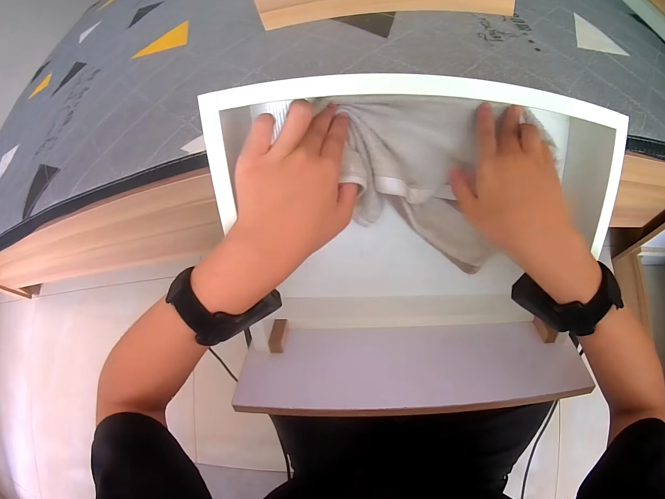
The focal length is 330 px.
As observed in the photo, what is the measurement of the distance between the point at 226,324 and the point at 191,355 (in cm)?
5.1

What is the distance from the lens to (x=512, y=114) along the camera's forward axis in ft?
0.889

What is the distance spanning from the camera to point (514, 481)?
390 millimetres

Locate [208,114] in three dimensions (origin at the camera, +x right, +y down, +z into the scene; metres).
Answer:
(-0.095, -0.108, 0.232)

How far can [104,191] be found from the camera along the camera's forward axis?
36.4cm

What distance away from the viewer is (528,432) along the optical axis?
0.382 m

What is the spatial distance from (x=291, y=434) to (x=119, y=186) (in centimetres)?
43.9

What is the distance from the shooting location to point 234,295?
230mm

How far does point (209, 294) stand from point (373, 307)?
193mm

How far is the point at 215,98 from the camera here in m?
0.226

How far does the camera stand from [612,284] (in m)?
0.191

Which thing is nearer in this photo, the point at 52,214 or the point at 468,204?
the point at 468,204

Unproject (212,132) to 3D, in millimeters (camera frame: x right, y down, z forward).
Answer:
(-93, -95, 240)

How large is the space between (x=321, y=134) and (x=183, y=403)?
2.169ft

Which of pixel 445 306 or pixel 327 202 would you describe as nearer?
pixel 327 202

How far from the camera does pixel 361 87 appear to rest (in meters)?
0.221

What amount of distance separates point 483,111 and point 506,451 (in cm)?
45.2

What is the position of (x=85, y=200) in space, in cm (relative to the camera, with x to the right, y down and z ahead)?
(-34.2, -8.3, 36.9)

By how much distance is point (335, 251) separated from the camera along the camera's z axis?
381mm

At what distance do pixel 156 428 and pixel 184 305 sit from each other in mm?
124
